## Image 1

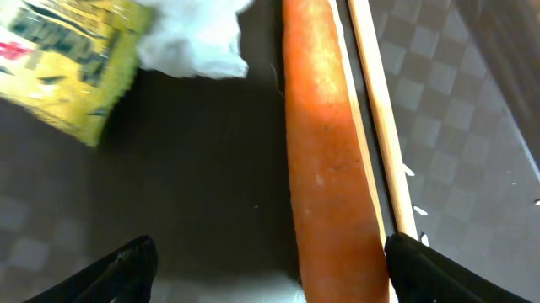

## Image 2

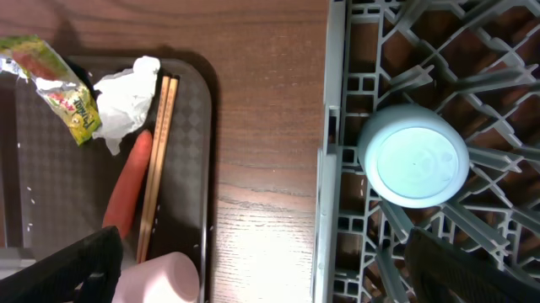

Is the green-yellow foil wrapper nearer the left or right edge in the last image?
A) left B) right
A) left
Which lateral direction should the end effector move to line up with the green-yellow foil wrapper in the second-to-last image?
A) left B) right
A) left
